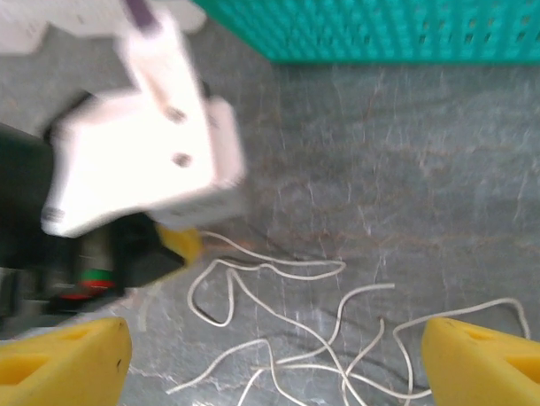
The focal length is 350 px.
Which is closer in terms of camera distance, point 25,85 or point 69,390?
point 69,390

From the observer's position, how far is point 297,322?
19.8 centimetres

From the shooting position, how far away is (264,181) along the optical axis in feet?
0.783

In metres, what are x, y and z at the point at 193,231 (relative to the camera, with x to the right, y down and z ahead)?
(-0.049, 0.019, 0.223)

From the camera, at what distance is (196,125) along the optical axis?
0.123 meters

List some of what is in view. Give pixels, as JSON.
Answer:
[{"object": "white cable", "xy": [280, 269]}]

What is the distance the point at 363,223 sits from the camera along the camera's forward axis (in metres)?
0.201

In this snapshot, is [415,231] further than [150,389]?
No

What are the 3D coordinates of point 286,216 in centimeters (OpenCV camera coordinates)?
(1.1, 0.9, 22.3)

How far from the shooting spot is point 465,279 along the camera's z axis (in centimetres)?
17.0

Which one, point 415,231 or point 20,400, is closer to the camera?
point 20,400

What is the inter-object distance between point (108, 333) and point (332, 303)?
0.442 feet

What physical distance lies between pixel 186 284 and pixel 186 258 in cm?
4.6

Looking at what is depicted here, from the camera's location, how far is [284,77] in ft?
0.858

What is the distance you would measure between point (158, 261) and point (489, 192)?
0.175 meters

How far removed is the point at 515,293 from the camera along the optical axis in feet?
0.525

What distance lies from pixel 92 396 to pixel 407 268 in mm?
155

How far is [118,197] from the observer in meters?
0.123
